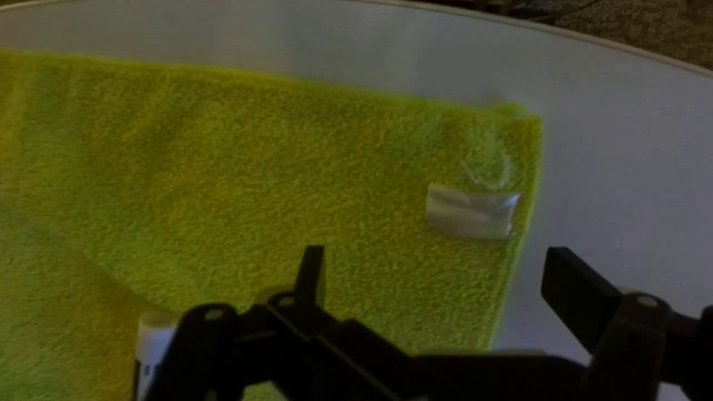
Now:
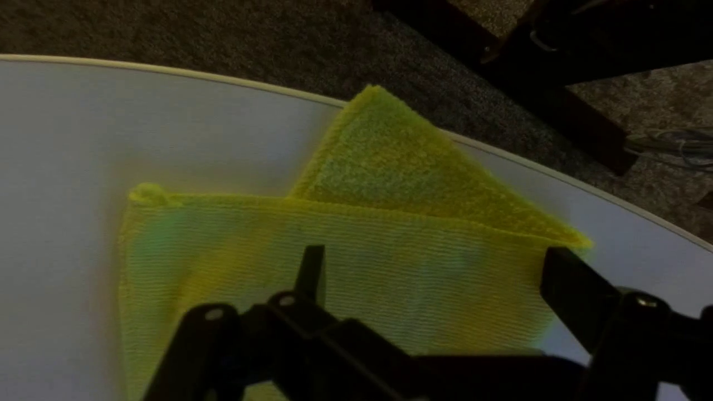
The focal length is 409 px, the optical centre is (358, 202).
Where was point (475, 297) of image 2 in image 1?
[74, 135]
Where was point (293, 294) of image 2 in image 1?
on the gripper
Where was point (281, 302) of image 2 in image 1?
on the gripper
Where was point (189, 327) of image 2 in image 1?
on the gripper
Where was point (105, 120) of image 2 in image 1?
out of view
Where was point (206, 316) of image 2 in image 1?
on the gripper
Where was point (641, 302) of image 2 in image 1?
on the gripper
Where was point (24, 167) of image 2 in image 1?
out of view
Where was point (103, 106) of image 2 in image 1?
out of view
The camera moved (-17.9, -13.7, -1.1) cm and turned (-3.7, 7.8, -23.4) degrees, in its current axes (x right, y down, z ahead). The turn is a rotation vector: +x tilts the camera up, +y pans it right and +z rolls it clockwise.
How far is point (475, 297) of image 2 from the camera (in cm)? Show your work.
Match in image 1: (74, 135)
Lens distortion: small
With the camera's turn undone = (74, 135) rotated by (3.7, -7.8, 23.4) degrees = (41, -35)
Disparity in x = 41 - 475 = -434 px
Pixels from centre = 41 - 358 = -317 px
Depth = (focal length · move right - pixels from centre · move ahead) / disparity = (409 · (-17.9) - (-317) · (-1.1)) / (-434) = (-7321.1 - 348.7) / (-434) = -7669.8 / (-434) = 17.7 cm
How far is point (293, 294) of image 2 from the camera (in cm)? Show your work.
Match in image 1: it moves with the camera, so can't triangulate
Depth ≈ 11.7 cm
